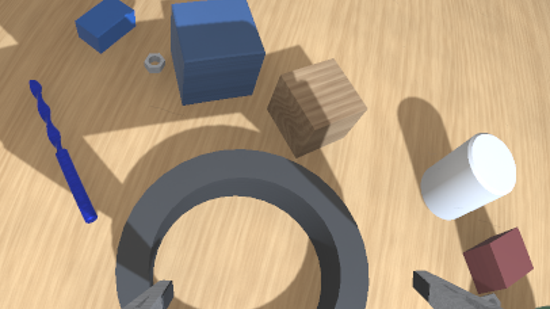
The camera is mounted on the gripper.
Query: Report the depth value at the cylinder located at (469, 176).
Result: 170 millimeters
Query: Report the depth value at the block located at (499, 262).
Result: 175 millimeters
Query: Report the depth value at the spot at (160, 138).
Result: 187 millimeters
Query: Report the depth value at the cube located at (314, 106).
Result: 177 millimeters
